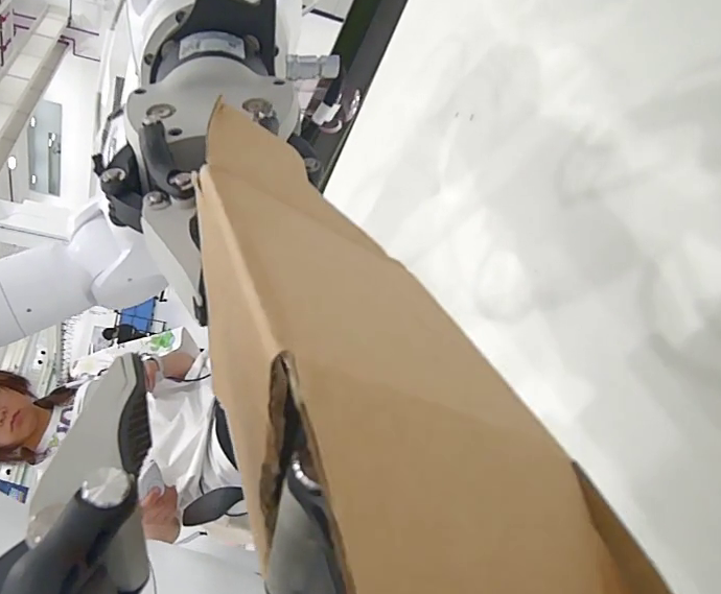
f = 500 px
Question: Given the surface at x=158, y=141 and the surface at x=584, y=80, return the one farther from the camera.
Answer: the surface at x=584, y=80

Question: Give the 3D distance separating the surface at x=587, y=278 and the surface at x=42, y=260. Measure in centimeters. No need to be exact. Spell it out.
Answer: forty-seven centimetres

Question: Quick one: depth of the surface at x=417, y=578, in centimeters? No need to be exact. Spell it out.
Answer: seven centimetres

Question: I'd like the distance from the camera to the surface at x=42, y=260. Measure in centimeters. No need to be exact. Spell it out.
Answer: forty-five centimetres

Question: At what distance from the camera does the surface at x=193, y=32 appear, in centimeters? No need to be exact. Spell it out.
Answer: twenty-three centimetres

